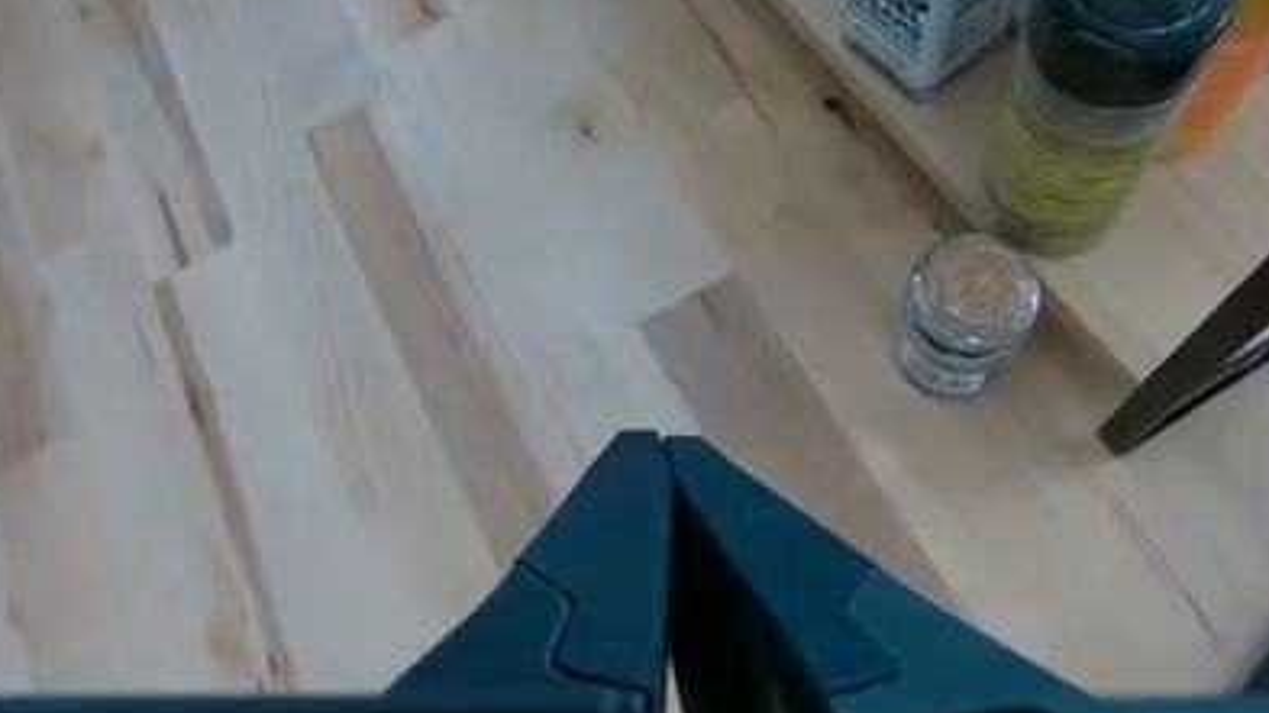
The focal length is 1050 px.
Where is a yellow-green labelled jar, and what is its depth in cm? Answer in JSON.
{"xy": [1131, 8], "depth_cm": 24.5}
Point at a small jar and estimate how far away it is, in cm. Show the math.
Position in the image: (973, 291)
Edge pixels: (908, 289), (1021, 345)
Size in pixels = √((1021 - 908)² + (345 - 289)²) = 126 px
Actual size ≈ 3.7 cm
Distance = focal length × actual size / size in pixels = 1050 × 3.7 / 126 = 30.8 cm
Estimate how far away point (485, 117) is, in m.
0.45
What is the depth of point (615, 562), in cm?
7.5
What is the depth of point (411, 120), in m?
0.46
